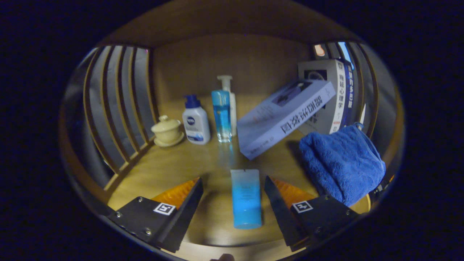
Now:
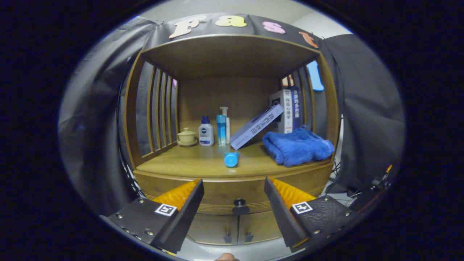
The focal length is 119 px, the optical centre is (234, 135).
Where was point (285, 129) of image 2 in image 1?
[333, 124]
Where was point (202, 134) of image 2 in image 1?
[189, 127]
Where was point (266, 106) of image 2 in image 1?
[293, 76]
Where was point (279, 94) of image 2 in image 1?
[325, 65]
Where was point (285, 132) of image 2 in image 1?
[332, 129]
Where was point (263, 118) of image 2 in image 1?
[306, 104]
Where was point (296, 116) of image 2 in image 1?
[349, 105]
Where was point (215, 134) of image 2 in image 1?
[211, 124]
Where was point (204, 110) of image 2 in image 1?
[193, 82]
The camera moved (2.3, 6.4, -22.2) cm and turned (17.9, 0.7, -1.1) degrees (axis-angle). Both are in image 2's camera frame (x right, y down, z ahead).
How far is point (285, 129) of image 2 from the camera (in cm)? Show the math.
Match in image 1: (333, 124)
Lens distortion: too large to triangulate
Depth ≈ 41.7 cm
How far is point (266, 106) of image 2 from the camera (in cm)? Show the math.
Match in image 1: (293, 76)
Lens distortion: too large to triangulate
Depth ≈ 57.3 cm
